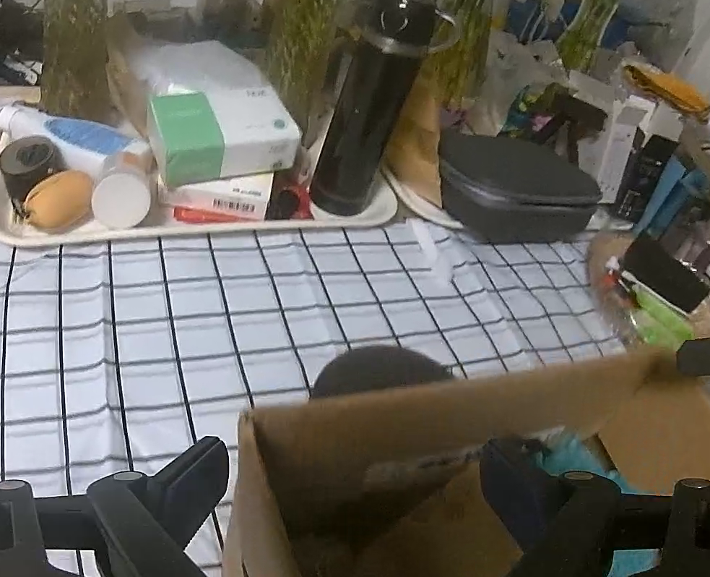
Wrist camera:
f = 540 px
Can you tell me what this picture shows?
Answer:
Dark gripper parts reach in over an open brown box on a checked cloth, with a tray of assorted items, a tall black bottle, a dark zip-up style case and other clutter behind it.
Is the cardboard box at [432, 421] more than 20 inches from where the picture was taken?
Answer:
no
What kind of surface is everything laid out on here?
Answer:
The things are on a surface covered with a white cloth that has a dark grid pattern.
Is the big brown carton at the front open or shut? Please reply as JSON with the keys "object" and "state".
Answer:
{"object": "brown carton", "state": "open"}
